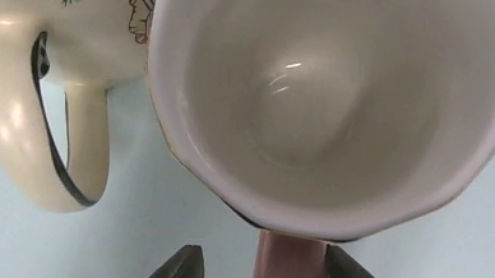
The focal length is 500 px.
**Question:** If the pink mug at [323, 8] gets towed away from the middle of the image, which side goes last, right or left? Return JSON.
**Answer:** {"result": "left"}

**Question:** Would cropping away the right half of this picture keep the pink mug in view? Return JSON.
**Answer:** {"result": "no"}

